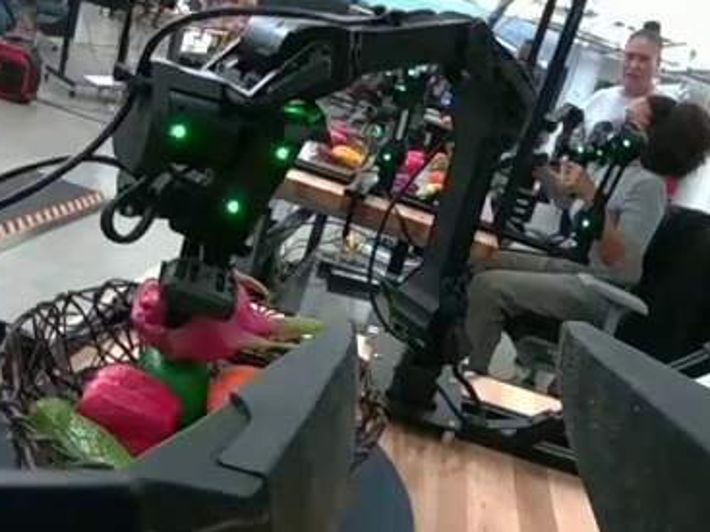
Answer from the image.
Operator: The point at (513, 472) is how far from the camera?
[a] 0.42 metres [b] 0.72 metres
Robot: [b] 0.72 metres
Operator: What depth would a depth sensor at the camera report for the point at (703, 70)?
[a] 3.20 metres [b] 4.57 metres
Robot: [b] 4.57 metres
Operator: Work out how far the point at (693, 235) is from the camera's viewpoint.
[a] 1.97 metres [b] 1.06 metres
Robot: [a] 1.97 metres
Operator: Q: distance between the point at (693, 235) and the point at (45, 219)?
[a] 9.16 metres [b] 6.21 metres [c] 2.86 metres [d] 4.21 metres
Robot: [c] 2.86 metres
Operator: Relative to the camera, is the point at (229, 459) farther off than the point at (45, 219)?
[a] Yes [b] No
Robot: [b] No
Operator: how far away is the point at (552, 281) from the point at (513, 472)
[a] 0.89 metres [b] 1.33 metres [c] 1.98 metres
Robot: [b] 1.33 metres
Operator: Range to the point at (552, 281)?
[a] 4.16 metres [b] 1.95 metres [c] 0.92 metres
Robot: [b] 1.95 metres
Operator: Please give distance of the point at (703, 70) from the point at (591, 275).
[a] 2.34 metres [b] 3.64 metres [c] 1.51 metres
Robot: [b] 3.64 metres
